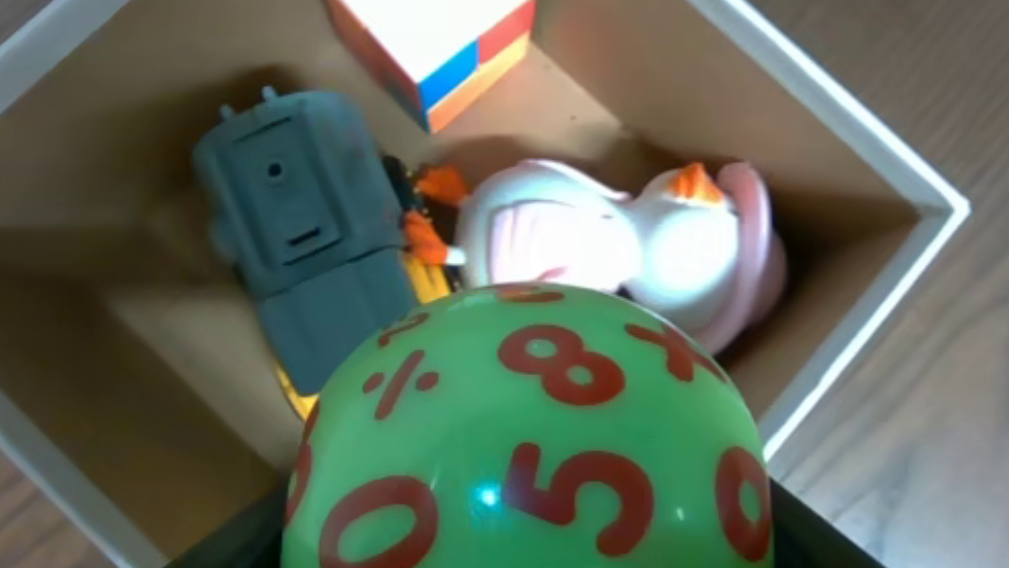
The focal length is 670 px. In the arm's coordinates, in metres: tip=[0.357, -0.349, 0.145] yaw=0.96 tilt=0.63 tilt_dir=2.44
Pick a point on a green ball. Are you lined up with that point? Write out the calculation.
Green ball: at (524, 472)
Where the gripper would land, going straight down: (511, 503)
Gap right in the image: about -0.001 m
Gap up in the image: about 0.009 m
Image right, in the arm's axes = (cos(yaw), sin(yaw)) = (cos(0.96), sin(0.96)) = (0.574, 0.819)
Image up, in the arm's axes = (-sin(yaw), cos(yaw)) = (-0.819, 0.574)
Move = gap right * image right + gap up * image up = -0.001 * (0.574, 0.819) + 0.009 * (-0.819, 0.574) = (-0.008, 0.004) m
New position = tip + move = (0.357, -0.349) + (-0.008, 0.004) = (0.349, -0.345) m
Distance to move = sqrt((-0.008)^2 + 0.004^2) = 0.009 m
Lined up (within 0.02 m)? 0.009 < 0.02, so yes
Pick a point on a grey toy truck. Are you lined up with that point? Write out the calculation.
Grey toy truck: at (297, 227)
Where the gripper would land, going straight down: (511, 503)
Gap right in the image: about -0.053 m
Gap up in the image: about 0.057 m
Image right, in the arm's axes = (cos(yaw), sin(yaw)) = (cos(0.96), sin(0.96)) = (0.574, 0.819)
Image up, in the arm's axes = (-sin(yaw), cos(yaw)) = (-0.819, 0.574)
Move = gap right * image right + gap up * image up = -0.053 * (0.574, 0.819) + 0.057 * (-0.819, 0.574) = (-0.077, -0.011) m
New position = tip + move = (0.357, -0.349) + (-0.077, -0.011) = (0.280, -0.360) m
Distance to move = sqrt((-0.077)^2 + (-0.011)^2) = 0.078 m
Lined up (within 0.02 m)? 0.078 >= 0.02, so no
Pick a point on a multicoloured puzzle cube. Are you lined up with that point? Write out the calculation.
Multicoloured puzzle cube: at (427, 3)
Where the gripper would land, going straight down: (511, 503)
Gap right in the image: about -0.023 m
Gap up in the image: about 0.132 m
Image right, in the arm's axes = (cos(yaw), sin(yaw)) = (cos(0.96), sin(0.96)) = (0.574, 0.819)
Image up, in the arm's axes = (-sin(yaw), cos(yaw)) = (-0.819, 0.574)
Move = gap right * image right + gap up * image up = -0.023 * (0.574, 0.819) + 0.132 * (-0.819, 0.574) = (-0.121, 0.057) m
New position = tip + move = (0.357, -0.349) + (-0.121, 0.057) = (0.236, -0.292) m
Distance to move = sqrt((-0.121)^2 + 0.057^2) = 0.134 m
Lined up (within 0.02 m)? 0.134 >= 0.02, so no
